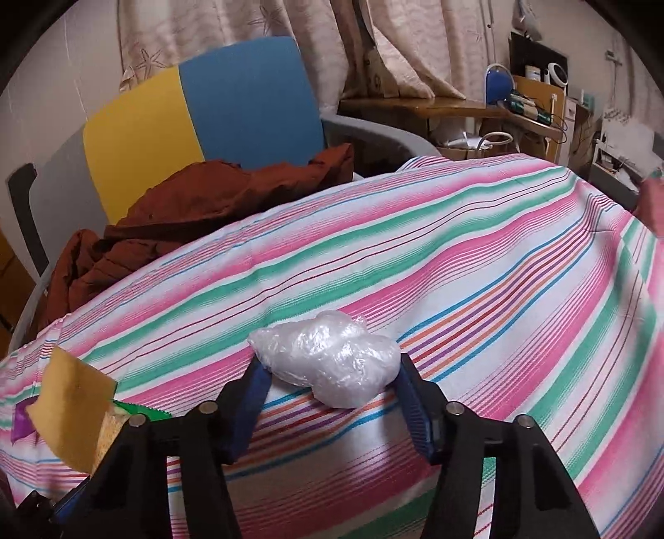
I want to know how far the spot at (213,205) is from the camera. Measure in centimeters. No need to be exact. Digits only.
32

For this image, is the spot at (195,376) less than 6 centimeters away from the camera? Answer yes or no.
No.

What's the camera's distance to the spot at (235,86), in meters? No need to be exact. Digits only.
0.52

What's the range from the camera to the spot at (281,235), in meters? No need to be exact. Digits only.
0.21

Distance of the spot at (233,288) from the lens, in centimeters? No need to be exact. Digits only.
18

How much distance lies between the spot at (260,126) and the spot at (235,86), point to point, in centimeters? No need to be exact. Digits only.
16

